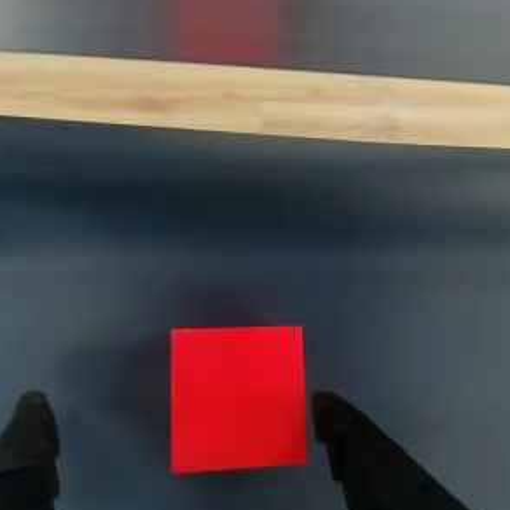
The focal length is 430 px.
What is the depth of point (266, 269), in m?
0.134
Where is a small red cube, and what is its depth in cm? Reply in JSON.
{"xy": [236, 376], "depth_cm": 9.5}
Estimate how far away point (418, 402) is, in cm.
13.1
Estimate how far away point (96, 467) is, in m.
0.115
